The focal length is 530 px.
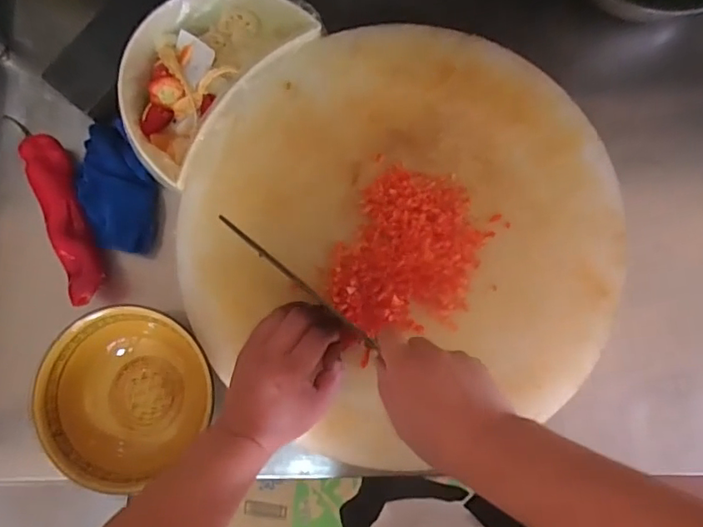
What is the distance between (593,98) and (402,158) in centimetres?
29.8

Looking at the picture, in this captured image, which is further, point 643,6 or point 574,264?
point 643,6

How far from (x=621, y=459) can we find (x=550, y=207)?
293mm

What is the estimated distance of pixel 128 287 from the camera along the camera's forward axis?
65.1 centimetres

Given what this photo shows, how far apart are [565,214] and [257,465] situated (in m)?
0.390

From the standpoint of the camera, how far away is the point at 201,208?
0.555 metres

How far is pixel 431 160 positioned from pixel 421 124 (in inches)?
1.65

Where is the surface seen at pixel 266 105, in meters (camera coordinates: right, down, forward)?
(-0.091, -0.171, 0.571)

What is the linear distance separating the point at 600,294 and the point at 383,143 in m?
0.274

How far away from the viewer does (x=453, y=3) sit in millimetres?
618

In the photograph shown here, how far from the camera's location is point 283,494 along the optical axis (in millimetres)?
1369

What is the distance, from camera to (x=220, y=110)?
1.883 ft

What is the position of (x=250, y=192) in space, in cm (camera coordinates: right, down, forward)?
(-10.5, -7.4, 54.8)

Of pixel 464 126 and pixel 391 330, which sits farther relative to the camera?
pixel 464 126

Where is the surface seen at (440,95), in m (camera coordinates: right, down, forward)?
(0.097, -0.184, 0.580)

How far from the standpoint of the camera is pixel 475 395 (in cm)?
39.0

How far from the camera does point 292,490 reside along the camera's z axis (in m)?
1.366

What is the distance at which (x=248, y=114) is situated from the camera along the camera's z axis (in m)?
0.570

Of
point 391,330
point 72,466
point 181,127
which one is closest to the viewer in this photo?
point 391,330

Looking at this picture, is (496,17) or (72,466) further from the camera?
(496,17)

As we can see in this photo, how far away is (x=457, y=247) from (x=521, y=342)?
0.383 feet

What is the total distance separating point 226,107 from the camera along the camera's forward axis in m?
0.574

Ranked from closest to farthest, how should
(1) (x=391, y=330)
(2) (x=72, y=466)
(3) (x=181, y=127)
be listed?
(1) (x=391, y=330) < (2) (x=72, y=466) < (3) (x=181, y=127)
